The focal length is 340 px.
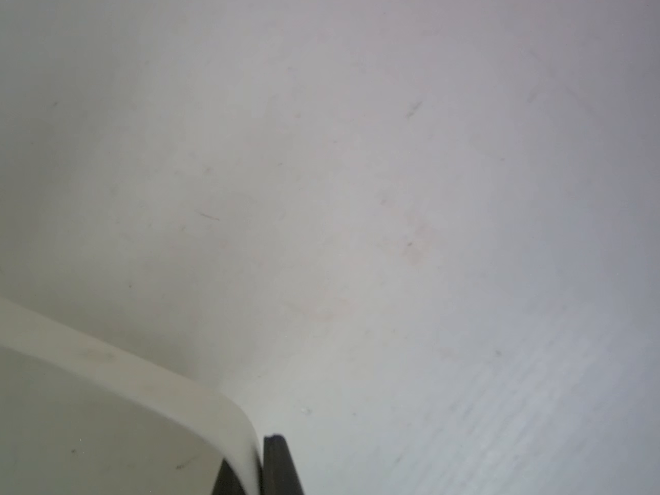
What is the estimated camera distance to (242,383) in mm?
137

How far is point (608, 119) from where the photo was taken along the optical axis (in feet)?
0.51

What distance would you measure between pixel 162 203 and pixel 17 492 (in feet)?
0.45

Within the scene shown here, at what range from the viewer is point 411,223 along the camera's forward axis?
0.15 m

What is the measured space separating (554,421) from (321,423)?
3.43 inches

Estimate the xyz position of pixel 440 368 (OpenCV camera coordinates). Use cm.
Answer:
(4.1, 4.5, 14.5)

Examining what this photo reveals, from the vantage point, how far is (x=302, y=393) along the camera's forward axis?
0.458 feet

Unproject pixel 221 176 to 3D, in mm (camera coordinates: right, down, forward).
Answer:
(-47, -29, 143)

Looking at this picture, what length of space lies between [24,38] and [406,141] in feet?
0.60

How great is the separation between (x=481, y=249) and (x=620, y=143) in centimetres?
6.2

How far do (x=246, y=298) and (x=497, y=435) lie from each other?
0.11m

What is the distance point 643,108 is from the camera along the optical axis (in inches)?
6.11

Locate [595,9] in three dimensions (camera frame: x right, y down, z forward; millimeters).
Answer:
(98, -85, 156)

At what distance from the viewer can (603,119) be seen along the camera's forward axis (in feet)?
0.51

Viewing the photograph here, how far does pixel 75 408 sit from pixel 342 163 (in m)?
0.15

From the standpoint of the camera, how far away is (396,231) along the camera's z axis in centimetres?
14.6

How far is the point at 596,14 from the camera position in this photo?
156mm

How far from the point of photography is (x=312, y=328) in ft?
0.46
